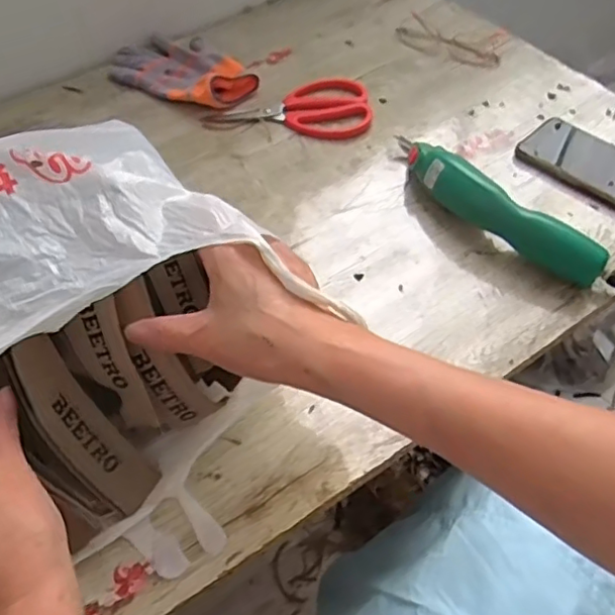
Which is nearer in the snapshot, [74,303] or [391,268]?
[74,303]

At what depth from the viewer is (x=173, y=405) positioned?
1.308 ft

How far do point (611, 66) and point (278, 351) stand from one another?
56.50 inches

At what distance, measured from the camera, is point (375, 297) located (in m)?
0.54

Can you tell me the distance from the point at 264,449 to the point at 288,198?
0.909 ft

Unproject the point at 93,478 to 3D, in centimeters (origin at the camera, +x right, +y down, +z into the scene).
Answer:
(-13.7, 11.0, 38.8)

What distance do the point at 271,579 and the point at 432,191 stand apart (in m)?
0.63

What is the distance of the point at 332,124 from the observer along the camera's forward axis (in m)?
0.69

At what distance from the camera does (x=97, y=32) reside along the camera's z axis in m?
0.78

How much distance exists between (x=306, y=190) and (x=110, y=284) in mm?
320

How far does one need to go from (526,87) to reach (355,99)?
0.21 meters

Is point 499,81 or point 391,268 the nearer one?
point 391,268

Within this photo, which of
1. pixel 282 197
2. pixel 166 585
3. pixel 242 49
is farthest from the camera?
pixel 242 49

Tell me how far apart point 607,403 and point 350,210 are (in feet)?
2.51

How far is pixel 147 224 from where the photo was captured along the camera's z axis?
1.233ft

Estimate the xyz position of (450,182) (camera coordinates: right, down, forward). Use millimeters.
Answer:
(135, -117, 575)

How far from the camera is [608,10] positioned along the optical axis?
1.65 meters

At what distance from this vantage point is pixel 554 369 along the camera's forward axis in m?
1.09

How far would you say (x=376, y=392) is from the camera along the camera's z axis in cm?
29.7

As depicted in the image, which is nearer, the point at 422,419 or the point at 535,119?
the point at 422,419

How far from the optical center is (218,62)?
0.75 metres

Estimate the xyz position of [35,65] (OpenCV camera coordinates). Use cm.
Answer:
(-34.6, -30.8, 78.1)

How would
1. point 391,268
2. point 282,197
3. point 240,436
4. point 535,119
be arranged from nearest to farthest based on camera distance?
point 240,436
point 391,268
point 282,197
point 535,119
